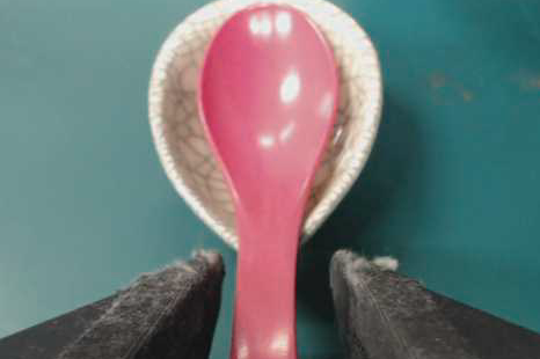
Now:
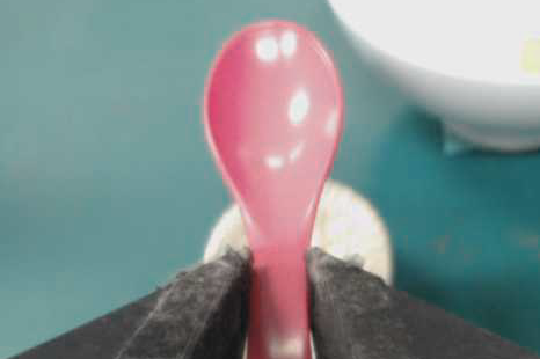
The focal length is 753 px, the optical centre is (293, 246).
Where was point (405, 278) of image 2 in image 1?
[393, 114]
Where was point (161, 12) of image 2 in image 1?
out of view
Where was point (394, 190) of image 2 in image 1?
[382, 18]
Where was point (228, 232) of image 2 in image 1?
[186, 36]
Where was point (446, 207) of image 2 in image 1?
[443, 41]
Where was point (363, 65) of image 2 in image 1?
out of view
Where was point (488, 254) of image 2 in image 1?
[490, 94]
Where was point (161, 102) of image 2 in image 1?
out of view
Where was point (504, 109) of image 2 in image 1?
out of view
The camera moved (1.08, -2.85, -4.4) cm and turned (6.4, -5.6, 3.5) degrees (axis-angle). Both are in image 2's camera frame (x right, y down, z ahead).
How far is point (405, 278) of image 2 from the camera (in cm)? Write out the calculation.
Match in image 1: (393, 114)
Lens distortion: small
With the camera's turn undone = (393, 114) rotated by (-6.4, 5.6, -3.5) degrees = (461, 190)
Parallax in y = 190 - 278 = -88 px
Pixels from centre = 190 - 246 = -56 px
Depth = (focal length * move down - pixels from centre * move ahead) / parallax = (753 * (-2.85) - (-56) * (-4.4)) / (-88) = (-2146.05 - 246.4) / (-88) = -2392.45 / (-88) = 27.2 cm
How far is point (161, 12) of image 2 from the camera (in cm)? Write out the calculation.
Match in image 1: out of view, so can't triangulate
Depth by eye: about 40.3 cm
